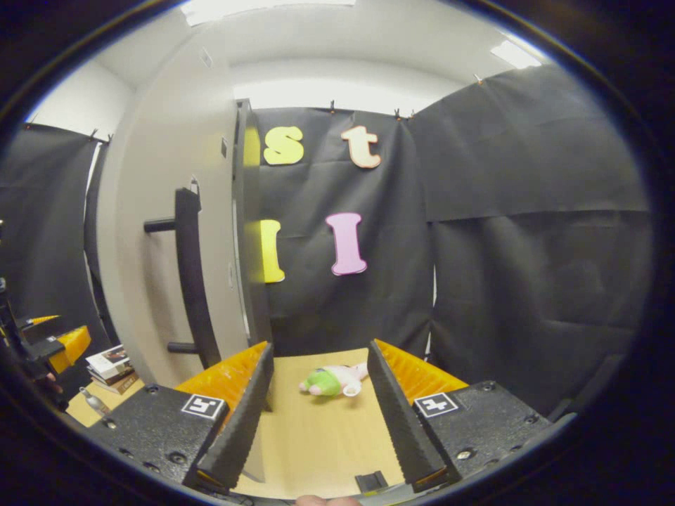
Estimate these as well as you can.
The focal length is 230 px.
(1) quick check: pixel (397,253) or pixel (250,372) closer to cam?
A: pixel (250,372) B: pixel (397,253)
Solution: A
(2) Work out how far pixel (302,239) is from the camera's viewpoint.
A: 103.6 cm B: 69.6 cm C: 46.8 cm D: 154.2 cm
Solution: A
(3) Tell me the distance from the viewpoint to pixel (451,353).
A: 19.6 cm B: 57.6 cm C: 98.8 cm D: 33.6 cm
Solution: C
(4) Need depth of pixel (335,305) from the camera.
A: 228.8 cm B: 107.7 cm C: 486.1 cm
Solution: B
